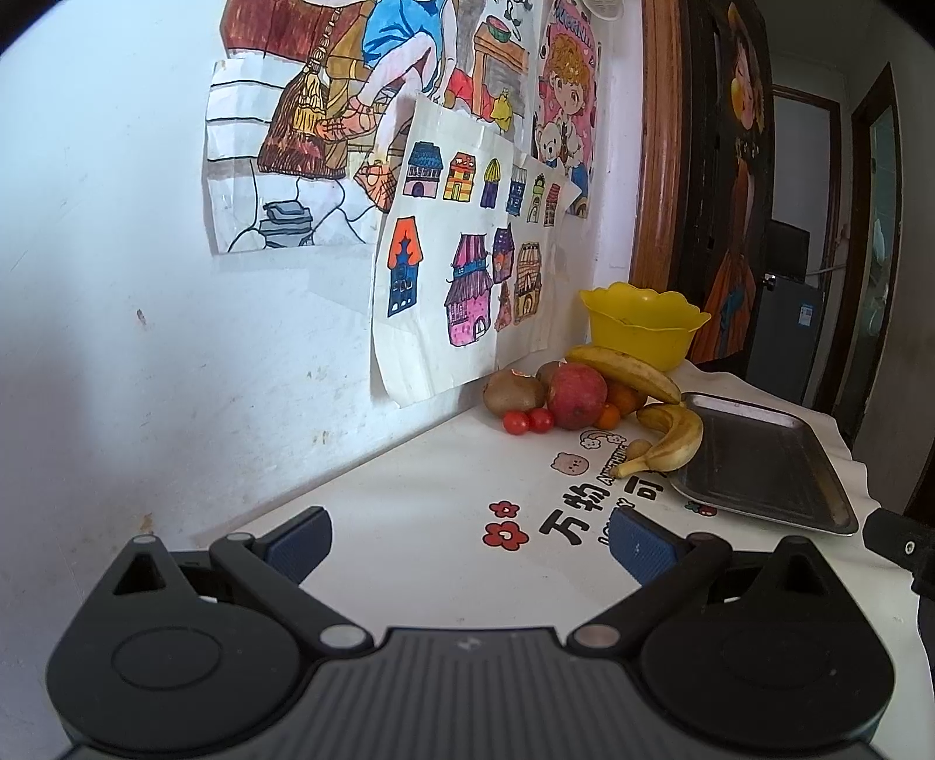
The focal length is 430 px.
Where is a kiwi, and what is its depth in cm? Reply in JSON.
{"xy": [508, 391], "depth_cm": 44.6}
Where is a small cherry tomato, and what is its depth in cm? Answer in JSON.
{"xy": [514, 420], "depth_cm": 43.1}
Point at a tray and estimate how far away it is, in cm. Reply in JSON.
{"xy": [761, 463], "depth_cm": 40.5}
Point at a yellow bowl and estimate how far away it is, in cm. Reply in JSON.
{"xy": [644, 334], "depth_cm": 60.4}
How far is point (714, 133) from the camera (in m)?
0.803
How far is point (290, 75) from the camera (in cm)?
18.8
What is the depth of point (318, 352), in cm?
28.9
